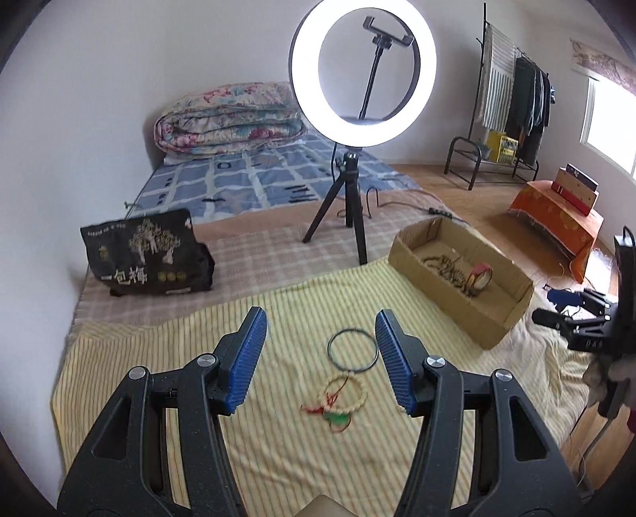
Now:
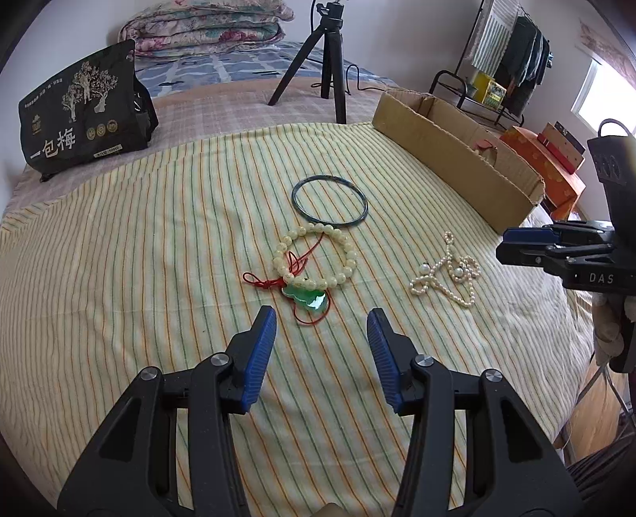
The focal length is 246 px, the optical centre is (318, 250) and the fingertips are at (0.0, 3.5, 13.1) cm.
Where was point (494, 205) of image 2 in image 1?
[479, 330]
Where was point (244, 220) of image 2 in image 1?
[297, 369]
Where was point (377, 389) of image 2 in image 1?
[374, 463]
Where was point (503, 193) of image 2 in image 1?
[483, 323]
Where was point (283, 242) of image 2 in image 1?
[323, 385]
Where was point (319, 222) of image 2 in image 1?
[345, 370]
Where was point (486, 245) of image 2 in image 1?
[470, 362]
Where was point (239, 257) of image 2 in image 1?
[297, 395]
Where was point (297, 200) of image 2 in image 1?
[331, 353]
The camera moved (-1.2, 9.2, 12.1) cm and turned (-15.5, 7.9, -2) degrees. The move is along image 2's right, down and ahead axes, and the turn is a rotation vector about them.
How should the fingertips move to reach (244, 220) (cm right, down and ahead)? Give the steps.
In image 1: (297, 369)
Lens distortion: too large to triangulate
Estimated depth ≈ 18.8 cm
Right of the camera ≈ -5.9 cm
Down from the camera ≈ -2.4 cm
From the fingertips = (right, down, depth) − fingertips = (-5.9, -2.4, 18.8) − (0.0, 3.5, 13.1) = (-5.9, -5.9, 5.7) cm
Would the fingertips close on that exact spot? no
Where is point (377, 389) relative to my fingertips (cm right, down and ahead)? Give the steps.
In image 1: (374, 463)
Lens distortion: too large to triangulate
Estimated depth ≈ 13.1 cm
Right of the camera ≈ 3.6 cm
Down from the camera ≈ 8.5 cm
From the fingertips = (right, down, depth) − fingertips = (3.6, 8.5, 13.1) − (0.0, 3.5, 13.1) = (3.6, 5.0, 0.0) cm
Would the fingertips close on that exact spot? no
